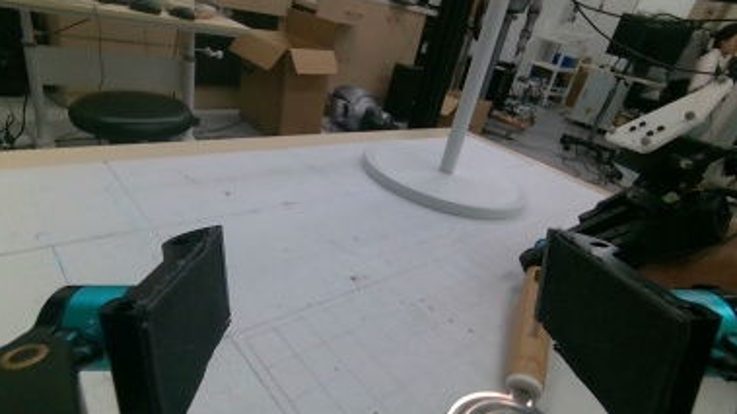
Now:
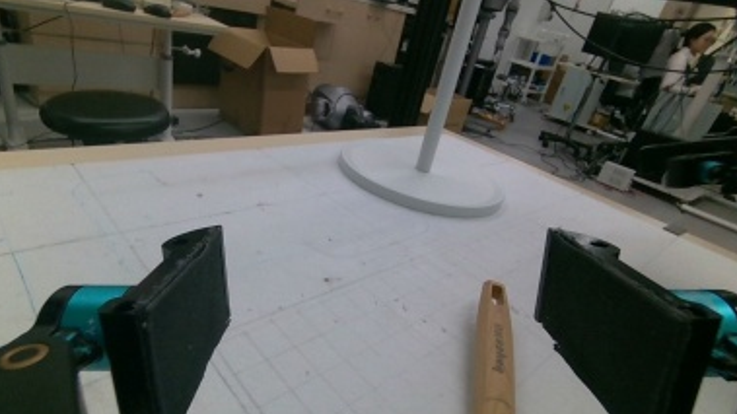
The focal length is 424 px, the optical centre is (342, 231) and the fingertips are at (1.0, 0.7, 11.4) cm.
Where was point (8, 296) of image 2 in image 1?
[50, 286]
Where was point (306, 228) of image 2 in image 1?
[332, 227]
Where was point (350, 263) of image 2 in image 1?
[377, 262]
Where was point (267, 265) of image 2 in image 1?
[295, 262]
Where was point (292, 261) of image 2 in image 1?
[319, 259]
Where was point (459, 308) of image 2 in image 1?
[485, 309]
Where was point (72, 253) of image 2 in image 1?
[108, 247]
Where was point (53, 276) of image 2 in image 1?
[91, 269]
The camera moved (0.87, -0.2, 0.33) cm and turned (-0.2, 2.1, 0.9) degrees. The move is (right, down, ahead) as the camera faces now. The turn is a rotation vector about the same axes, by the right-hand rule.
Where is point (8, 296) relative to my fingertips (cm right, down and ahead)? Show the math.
Match in image 1: (50, 286)
Lens distortion: small
Without the rotation = (50, 286) rotated by (0.2, -2.1, -0.9) degrees = (28, 291)
Parallax in x = 28 - 8 = 20 px
Pixels from centre = 28 - 342 = -314 px
Depth = (focal length × move right - pixels from centre × move ahead) / parallax = (424 × 0.87 - (-314) × 0.33) / 20 = (368.88 - (-103.62)) / 20 = 472.5 / 20 = 23.6 cm
Right of the camera ≈ -18.8 cm
Down from the camera ≈ 3.7 cm
From the fingertips = (right, down, depth) - fingertips = (-18.8, 3.7, 23.6) - (1.0, 0.7, 11.4) = (-19.8, 3.0, 12.2) cm
If I closed now, would that point be between the fingertips? no
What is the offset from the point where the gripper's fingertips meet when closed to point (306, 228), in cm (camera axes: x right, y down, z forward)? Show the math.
Match in image 1: (332, 227)
Lens distortion: small
Without the rotation = (332, 227) rotated by (0.2, -2.1, -0.9) degrees = (316, 226)
Parallax in x = 316 - 306 = 10 px
Pixels from centre = 316 - 342 = -26 px
Depth = (focal length × move right - pixels from centre × move ahead) / parallax = (424 × 0.87 - (-26) × 0.33) / 10 = (368.88 - (-8.58)) / 10 = 377.46 / 10 = 37.7 cm
Right of the camera = (x - centre x) × depth / focal length = (306 - 342) × 37.7 / 424 = -3.2 cm
Down from the camera = (y - centre y) × depth / focal length = (228 - 231) × 37.7 / 424 = -0.3 cm
From the fingertips = (right, down, depth) - fingertips = (-3.2, -0.3, 37.7) - (1.0, 0.7, 11.4) = (-4.2, -1.0, 26.3) cm
If I closed now, would that point be between the fingertips? no
